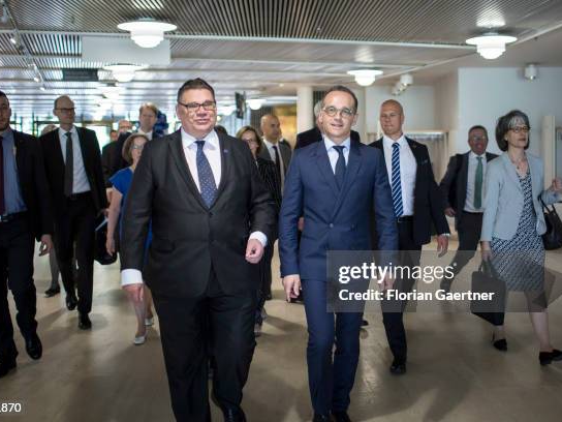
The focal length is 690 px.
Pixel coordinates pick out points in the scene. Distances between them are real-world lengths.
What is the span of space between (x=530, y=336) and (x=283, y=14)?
482 centimetres

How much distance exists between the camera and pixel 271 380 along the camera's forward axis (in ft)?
14.6

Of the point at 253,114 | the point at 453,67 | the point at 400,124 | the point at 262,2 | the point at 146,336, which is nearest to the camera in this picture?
the point at 400,124

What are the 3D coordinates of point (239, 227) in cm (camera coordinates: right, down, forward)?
(-20, 7, 322)

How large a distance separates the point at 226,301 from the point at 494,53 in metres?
7.67

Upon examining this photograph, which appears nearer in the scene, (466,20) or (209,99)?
(209,99)

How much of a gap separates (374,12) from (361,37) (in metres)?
1.61

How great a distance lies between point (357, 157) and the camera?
11.3 ft

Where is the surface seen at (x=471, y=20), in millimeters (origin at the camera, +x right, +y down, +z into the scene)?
(2440, -2441, 8854)

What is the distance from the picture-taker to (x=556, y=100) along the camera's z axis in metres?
14.6

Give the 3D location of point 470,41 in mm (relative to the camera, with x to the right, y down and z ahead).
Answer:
(2633, -2347, 9607)

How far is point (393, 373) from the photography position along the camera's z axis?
459 centimetres

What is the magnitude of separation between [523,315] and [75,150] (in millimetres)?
4336

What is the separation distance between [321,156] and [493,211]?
6.03 feet

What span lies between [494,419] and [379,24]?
20.8 ft

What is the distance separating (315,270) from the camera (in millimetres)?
3380

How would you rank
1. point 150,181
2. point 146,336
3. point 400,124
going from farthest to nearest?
point 146,336 → point 400,124 → point 150,181

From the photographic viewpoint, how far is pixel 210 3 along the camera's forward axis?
7.71 metres

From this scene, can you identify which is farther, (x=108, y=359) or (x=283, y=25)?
(x=283, y=25)

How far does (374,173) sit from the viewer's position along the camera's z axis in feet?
11.5

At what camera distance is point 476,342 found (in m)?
5.44

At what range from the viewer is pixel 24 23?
8.80 m
